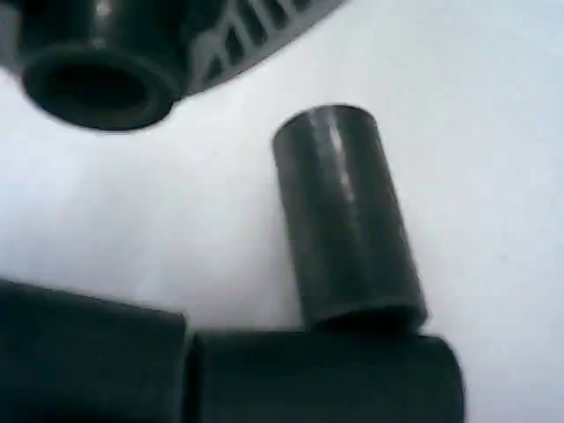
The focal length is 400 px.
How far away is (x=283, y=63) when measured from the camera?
0.449 feet

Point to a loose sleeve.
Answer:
(348, 230)
